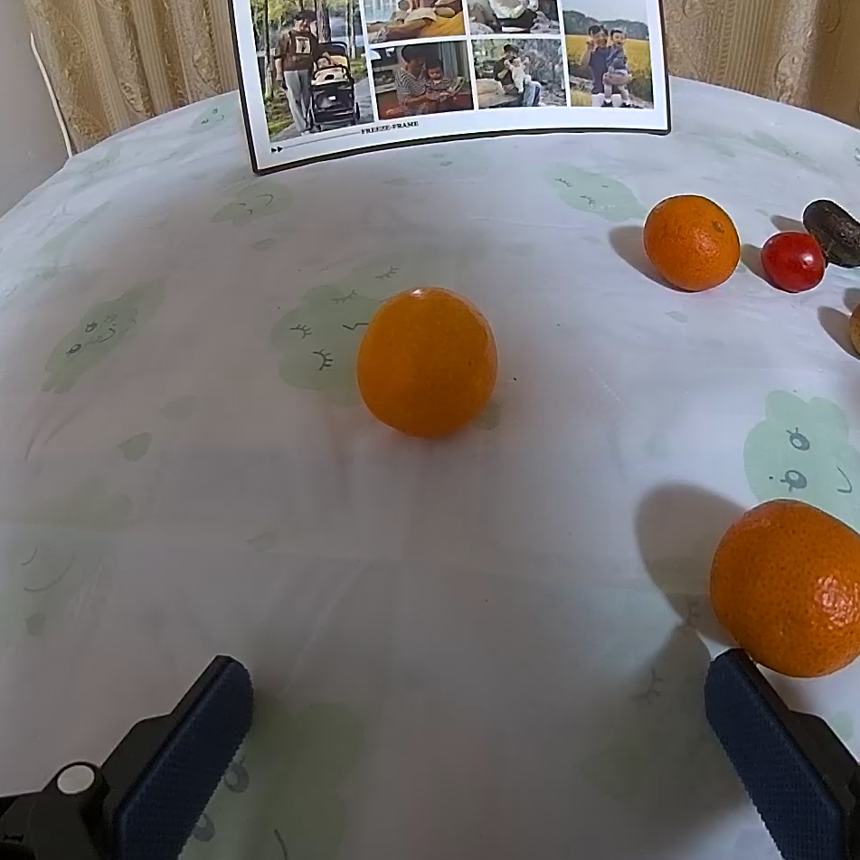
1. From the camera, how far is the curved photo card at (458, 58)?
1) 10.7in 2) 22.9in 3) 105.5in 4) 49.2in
1)
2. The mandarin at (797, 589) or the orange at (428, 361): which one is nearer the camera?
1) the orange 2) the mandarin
2)
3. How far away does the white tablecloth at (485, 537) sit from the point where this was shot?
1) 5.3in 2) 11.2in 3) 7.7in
1)
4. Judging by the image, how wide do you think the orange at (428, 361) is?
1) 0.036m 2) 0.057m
1)
